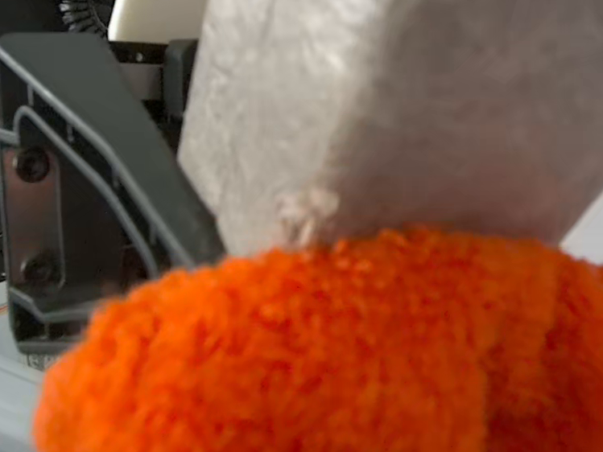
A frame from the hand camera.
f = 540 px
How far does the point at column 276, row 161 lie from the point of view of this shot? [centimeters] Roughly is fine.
That's 6 centimeters.
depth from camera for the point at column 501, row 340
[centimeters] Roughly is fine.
Maybe 6 centimeters.
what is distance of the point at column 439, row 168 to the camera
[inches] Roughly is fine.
Maybe 2 inches.
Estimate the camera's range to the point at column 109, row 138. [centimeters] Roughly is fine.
9 centimeters from the camera.
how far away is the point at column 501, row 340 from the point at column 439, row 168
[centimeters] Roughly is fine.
approx 2 centimeters
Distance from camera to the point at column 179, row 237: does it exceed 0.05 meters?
Yes
